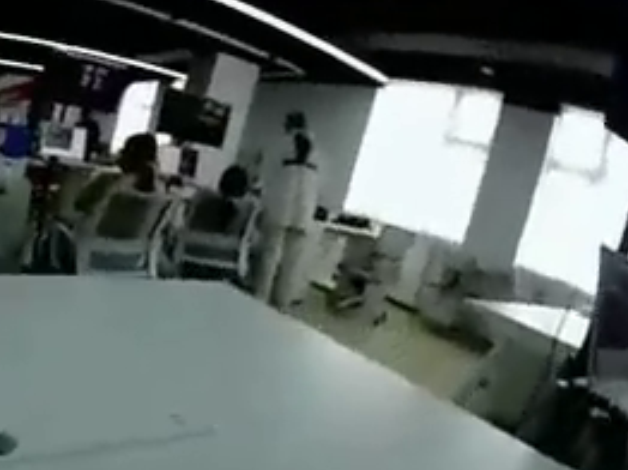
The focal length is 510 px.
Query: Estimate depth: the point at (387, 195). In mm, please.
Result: 5752 millimeters
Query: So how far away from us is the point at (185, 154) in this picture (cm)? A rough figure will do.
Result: 389 centimeters
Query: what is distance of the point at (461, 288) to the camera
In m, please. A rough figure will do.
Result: 4.89 meters
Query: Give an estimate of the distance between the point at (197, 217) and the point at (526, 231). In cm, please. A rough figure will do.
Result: 312 centimeters
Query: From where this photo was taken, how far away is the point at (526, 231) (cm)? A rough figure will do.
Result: 467 centimeters
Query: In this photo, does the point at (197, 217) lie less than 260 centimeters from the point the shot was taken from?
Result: no
